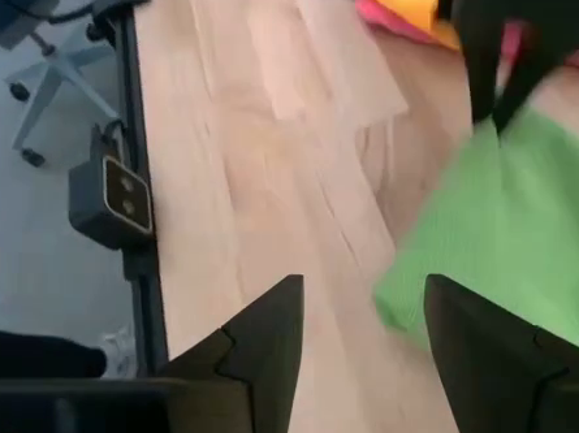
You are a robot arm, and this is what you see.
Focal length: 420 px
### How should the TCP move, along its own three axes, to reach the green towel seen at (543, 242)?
10.7 centimetres right, 3.9 centimetres down, 11.8 centimetres forward

